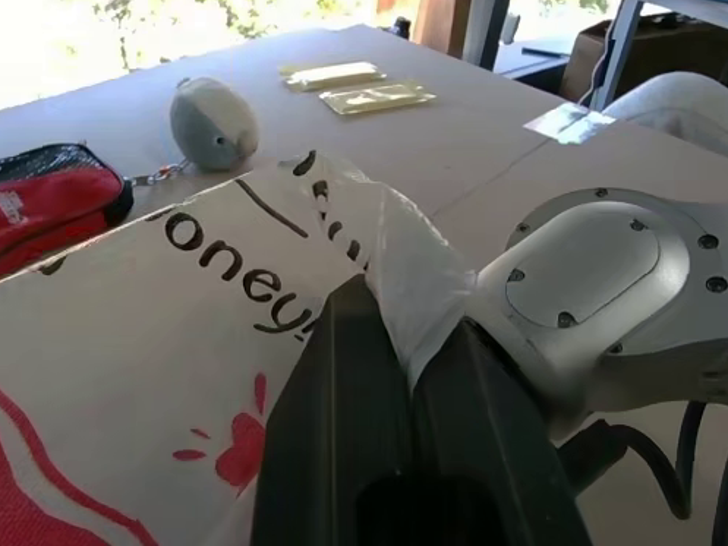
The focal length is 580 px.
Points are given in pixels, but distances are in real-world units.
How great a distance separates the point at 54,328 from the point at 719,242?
6.55 inches

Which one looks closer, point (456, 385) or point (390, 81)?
point (456, 385)

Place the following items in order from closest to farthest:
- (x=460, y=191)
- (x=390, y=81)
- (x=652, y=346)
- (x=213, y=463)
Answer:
(x=213, y=463) → (x=652, y=346) → (x=460, y=191) → (x=390, y=81)

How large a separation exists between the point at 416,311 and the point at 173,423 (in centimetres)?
5.2

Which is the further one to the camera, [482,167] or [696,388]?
[482,167]

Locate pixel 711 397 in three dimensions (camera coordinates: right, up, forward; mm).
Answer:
(96, -35, 168)

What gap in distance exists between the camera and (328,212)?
0.108 m

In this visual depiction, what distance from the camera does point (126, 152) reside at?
48.1cm

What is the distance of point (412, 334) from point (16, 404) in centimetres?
6.9

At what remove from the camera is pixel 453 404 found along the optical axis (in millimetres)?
63

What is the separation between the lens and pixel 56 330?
0.327 ft

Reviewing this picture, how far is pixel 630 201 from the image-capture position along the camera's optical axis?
0.581ft

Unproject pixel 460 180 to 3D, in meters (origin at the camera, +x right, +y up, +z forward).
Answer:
(0.083, 0.081, 0.508)

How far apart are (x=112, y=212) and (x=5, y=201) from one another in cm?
7.1

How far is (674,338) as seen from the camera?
0.149 metres

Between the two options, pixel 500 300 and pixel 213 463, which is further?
pixel 500 300

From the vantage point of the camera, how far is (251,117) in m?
0.470

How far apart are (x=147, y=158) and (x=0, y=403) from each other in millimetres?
422

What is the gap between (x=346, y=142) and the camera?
54.3cm

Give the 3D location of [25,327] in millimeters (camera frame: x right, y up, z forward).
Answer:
(-60, -10, 99)

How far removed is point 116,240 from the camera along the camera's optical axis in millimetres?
110

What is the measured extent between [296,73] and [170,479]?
2.023ft

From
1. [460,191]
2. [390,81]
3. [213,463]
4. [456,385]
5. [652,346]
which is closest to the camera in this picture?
[456,385]
